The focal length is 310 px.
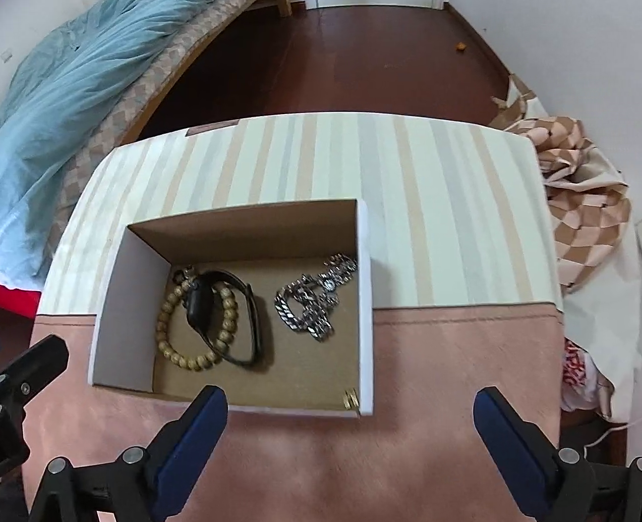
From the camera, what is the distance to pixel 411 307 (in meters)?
0.22

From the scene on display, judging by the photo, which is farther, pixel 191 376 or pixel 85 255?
pixel 85 255

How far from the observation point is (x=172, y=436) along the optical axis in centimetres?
7.3

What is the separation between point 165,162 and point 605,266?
2.625 ft

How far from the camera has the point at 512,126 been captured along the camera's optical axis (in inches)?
23.34

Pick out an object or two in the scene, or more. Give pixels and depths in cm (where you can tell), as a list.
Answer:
- cardboard box [365,312]: 14.8 cm
- bead bracelet [185,353]

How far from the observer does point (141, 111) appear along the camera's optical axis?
1.753 ft

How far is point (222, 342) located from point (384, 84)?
47.12 inches

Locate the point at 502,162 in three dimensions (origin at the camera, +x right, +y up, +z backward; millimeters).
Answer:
(183, 108, -272)

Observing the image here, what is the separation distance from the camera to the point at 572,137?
482mm

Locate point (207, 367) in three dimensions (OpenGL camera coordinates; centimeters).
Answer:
(-8.8, -7.8, -21.6)

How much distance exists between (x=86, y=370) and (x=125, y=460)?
0.26 m

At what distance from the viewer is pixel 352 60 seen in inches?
47.25

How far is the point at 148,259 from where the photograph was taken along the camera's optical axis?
227 millimetres

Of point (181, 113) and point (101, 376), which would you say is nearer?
point (101, 376)

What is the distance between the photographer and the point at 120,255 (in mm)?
195

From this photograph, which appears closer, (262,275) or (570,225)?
(262,275)

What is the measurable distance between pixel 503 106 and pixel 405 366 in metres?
0.81
